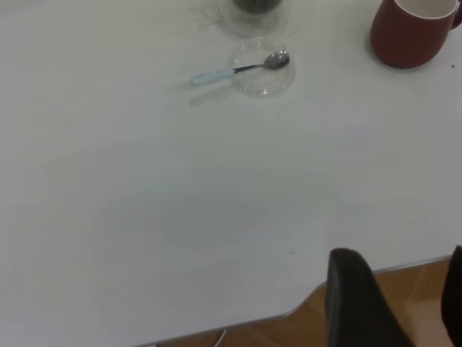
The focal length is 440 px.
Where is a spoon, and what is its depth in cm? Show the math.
Pixel: (278, 59)
Edges: (194, 84), (288, 57)
Size in pixels = √((288 - 194)² + (84 - 57)²) = 98 px
Actual size ≈ 12.8 cm
Distance from the camera = focal length × actual size / size in pixels = 440 × 12.8 / 98 = 57.5 cm
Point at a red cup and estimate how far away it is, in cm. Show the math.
Pixel: (409, 30)
Edges: (370, 34), (447, 34)
Size in pixels = 447 - 370 = 77 px
Actual size ≈ 9.3 cm
Distance from the camera = focal length × actual size / size in pixels = 440 × 9.3 / 77 = 53.1 cm
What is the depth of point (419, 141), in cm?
52.9
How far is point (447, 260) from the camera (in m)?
0.471
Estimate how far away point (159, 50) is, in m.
0.589
